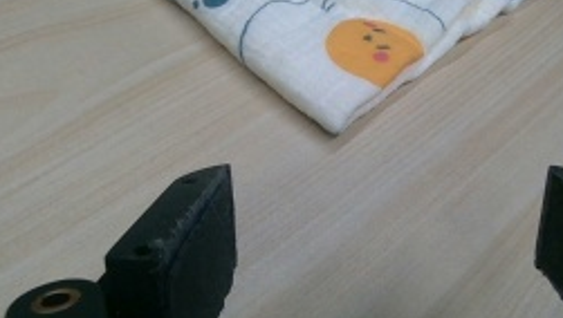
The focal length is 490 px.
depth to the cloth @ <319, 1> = 182 mm.
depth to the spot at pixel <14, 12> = 189 mm.
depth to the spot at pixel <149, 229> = 76 mm.
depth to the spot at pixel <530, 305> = 124 mm.
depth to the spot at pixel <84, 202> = 142 mm.
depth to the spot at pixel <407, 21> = 179 mm.
